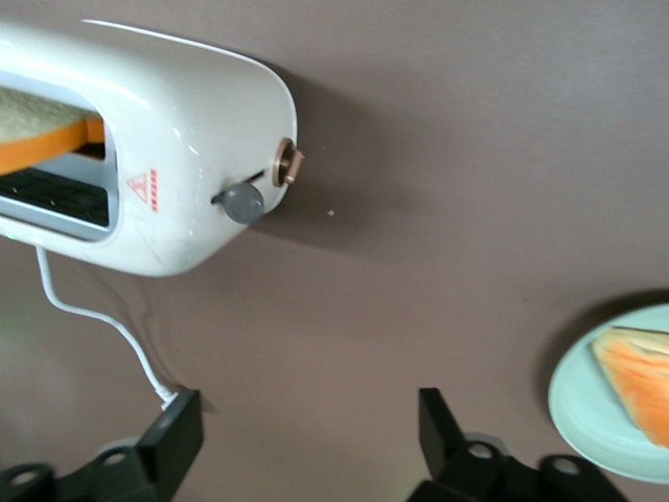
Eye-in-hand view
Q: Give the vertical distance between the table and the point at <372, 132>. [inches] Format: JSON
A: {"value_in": 0.0}
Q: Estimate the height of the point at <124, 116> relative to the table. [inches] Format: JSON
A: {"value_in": 6.5}
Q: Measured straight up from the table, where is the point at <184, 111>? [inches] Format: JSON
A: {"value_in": 6.0}
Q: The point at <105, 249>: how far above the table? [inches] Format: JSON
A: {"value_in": 6.4}
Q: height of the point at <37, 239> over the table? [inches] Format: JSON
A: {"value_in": 6.4}
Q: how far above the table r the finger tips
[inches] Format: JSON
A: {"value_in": 9.2}
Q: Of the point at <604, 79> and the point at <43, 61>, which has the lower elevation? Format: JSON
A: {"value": "point at <604, 79>"}
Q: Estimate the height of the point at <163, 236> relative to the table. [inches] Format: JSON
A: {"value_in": 6.5}
